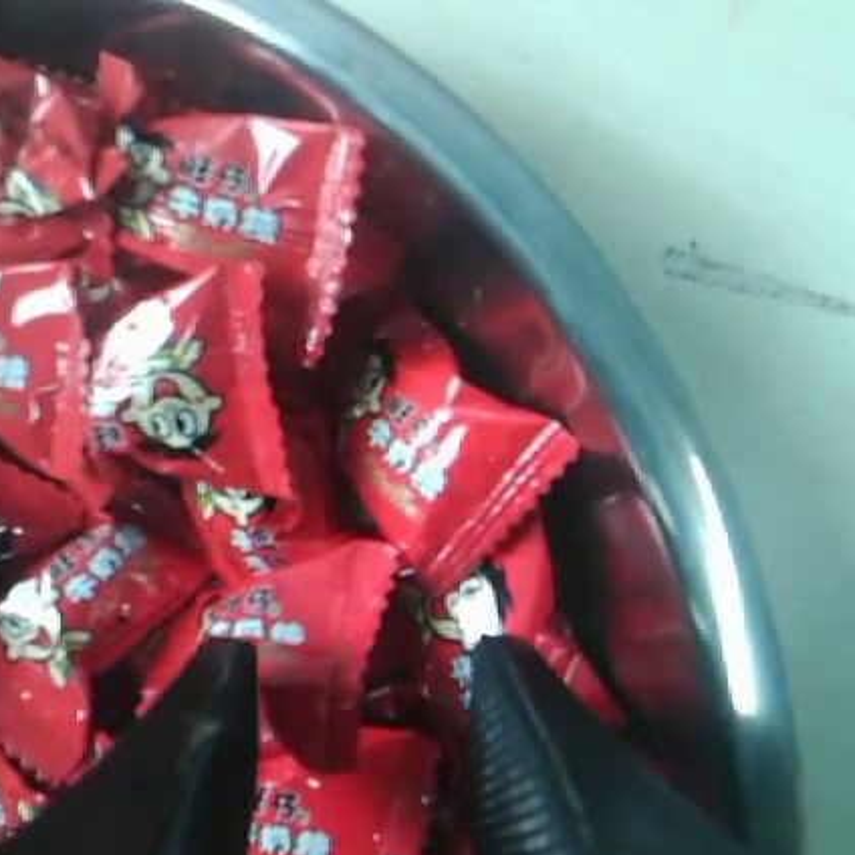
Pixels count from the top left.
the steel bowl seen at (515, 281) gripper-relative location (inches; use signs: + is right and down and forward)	[0.7, -1.9, 0.6]
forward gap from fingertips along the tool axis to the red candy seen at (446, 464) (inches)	0.8
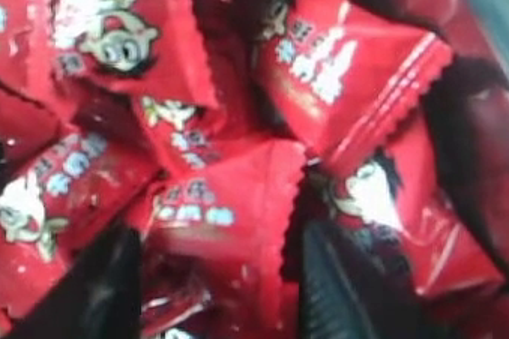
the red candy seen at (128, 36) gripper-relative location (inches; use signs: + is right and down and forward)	[-0.6, -1.4, 0.5]
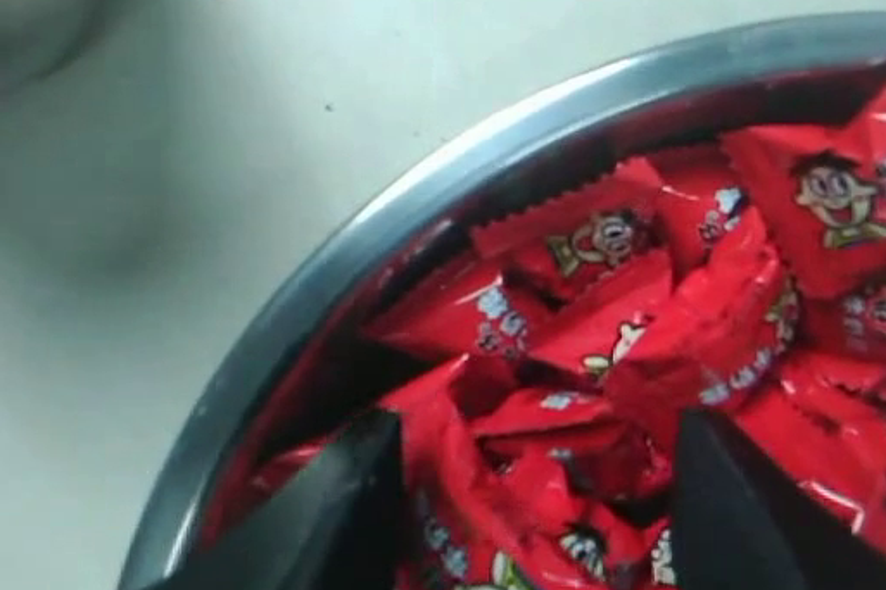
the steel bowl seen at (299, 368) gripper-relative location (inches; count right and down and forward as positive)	[-1.4, -0.4, 0.5]
